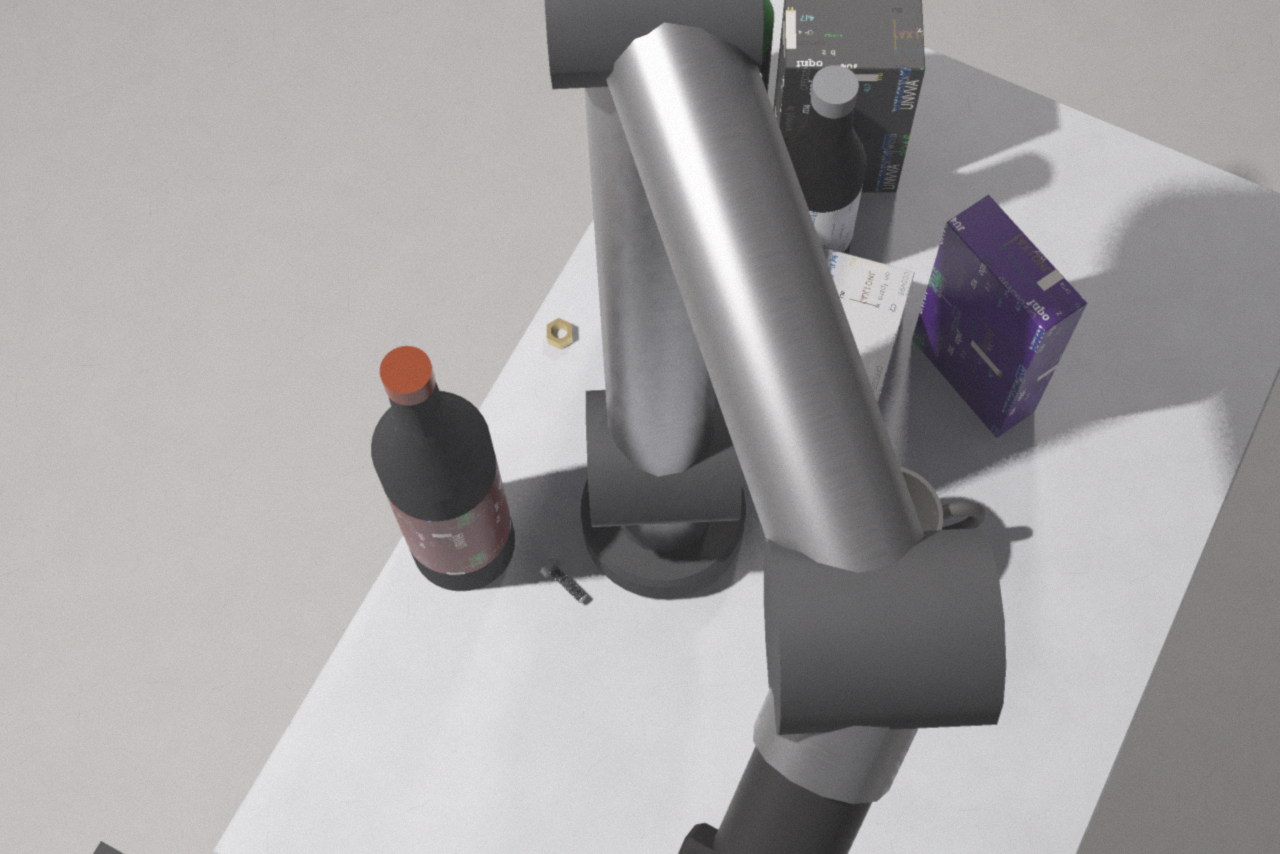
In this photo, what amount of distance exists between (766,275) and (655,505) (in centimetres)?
37.0

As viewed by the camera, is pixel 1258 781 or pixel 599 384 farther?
pixel 1258 781

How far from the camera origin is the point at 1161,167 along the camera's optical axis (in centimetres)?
138.7

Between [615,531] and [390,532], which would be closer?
[615,531]

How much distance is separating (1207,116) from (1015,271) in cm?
136.5

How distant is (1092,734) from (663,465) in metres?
0.370

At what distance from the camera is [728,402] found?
793mm

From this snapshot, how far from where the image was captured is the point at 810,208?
1.242 m

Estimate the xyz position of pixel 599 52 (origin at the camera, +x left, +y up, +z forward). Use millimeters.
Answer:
(18, 170, 795)

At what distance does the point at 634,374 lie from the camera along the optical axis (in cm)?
102.8

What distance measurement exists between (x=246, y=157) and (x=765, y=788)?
1.753m

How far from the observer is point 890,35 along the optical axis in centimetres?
123.6

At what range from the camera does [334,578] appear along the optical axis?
2.138 m

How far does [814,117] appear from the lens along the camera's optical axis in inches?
46.10

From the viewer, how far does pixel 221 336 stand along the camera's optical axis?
2.267 metres

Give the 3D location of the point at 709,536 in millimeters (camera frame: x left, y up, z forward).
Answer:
(-49, -77, 1238)

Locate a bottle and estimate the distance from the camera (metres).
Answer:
[830, 157], 1.199 metres

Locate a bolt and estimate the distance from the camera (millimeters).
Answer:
(562, 579), 1252 millimeters
